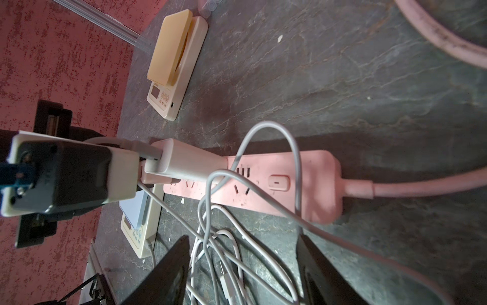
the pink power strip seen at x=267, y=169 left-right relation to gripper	right
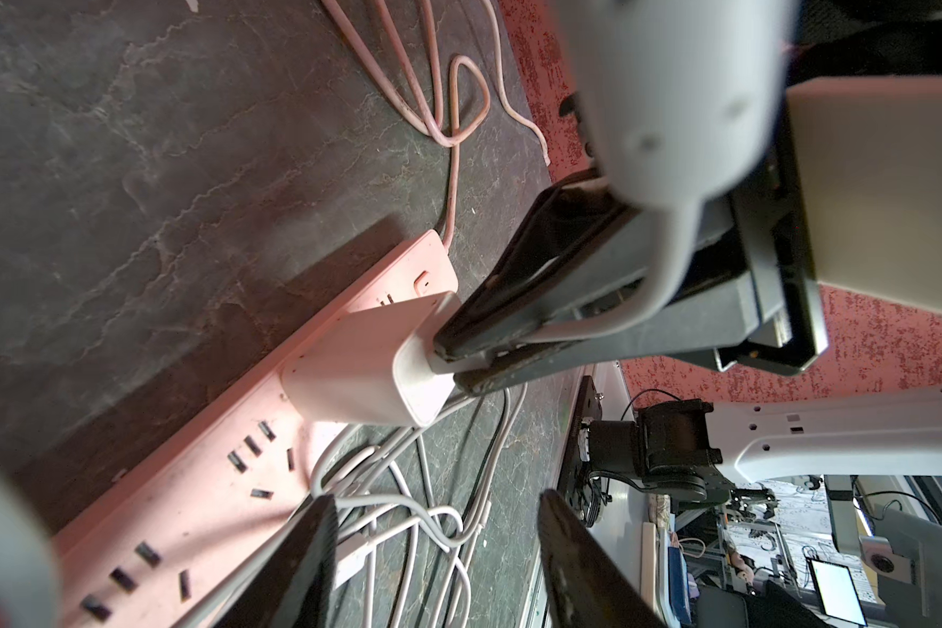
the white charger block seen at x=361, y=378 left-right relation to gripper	left
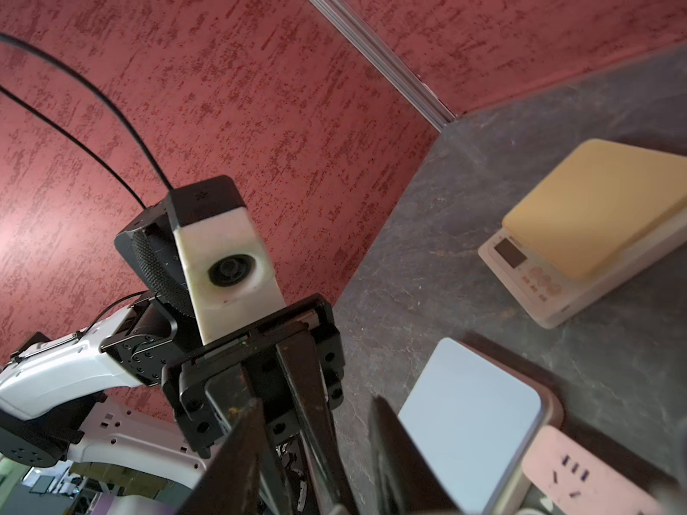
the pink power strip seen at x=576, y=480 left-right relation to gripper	right
